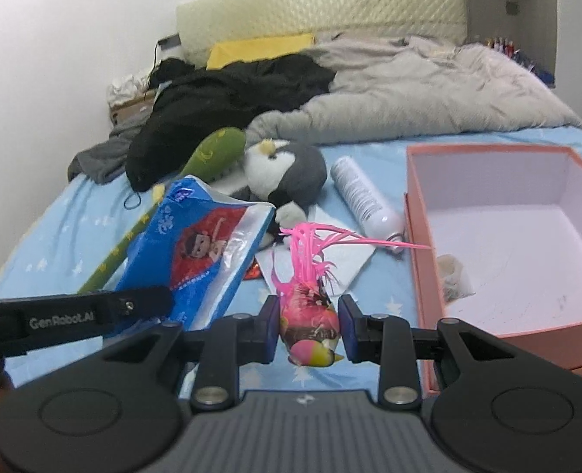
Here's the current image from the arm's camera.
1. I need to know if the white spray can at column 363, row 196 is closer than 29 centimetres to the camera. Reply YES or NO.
NO
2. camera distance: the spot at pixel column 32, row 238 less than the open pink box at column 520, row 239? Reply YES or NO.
NO
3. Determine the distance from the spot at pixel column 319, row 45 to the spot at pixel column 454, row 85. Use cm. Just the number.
50.7
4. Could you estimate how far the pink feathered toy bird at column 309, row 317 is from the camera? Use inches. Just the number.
5.2
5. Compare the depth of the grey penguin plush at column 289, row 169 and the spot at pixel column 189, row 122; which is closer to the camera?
grey penguin plush at column 289, row 169
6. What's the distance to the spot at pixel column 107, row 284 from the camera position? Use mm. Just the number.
496
